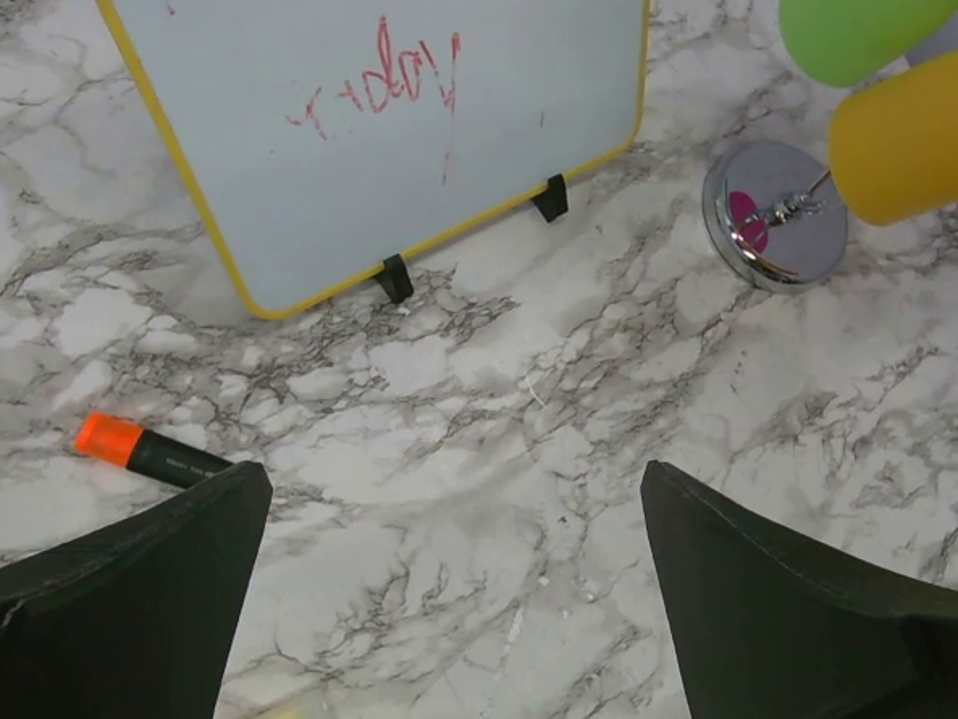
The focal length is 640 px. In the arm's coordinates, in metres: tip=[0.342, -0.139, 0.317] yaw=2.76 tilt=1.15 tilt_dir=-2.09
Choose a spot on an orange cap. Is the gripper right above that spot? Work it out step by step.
Orange cap: at (107, 437)
Going straight down, the gripper lands at: (346, 534)
Error right in the picture ≈ -0.149 m
Error up in the picture ≈ 0.055 m
Picture right, in the arm's axes = (cos(yaw), sin(yaw)) = (cos(2.76), sin(2.76)) = (-0.928, 0.372)
Picture up, in the arm's axes = (-sin(yaw), cos(yaw)) = (-0.372, -0.928)
Move = error right × picture right + error up × picture up = -0.149 × (-0.928, 0.372) + 0.055 × (-0.372, -0.928) = (0.118, -0.106) m
Goal = tip + move = (0.342, -0.139) + (0.118, -0.106) = (0.460, -0.245) m
Length of the move = √(0.118² + (-0.106)²) = 0.159 m
Lined up (within 0.02 m)? 0.159 ≥ 0.02, so no
